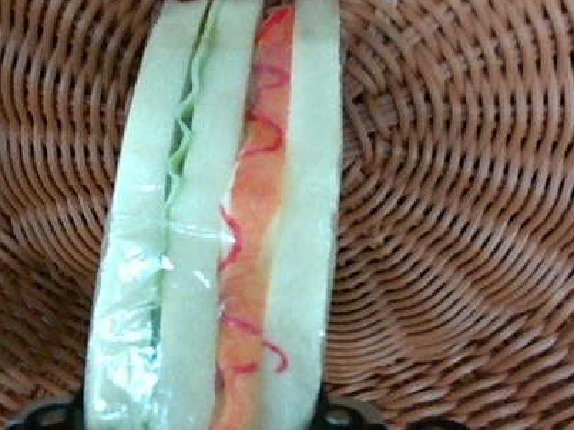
depth of the sandwich at (221,271) = 12 cm
range to the basket at (504,128) = 17 cm
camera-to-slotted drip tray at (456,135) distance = Not in frame
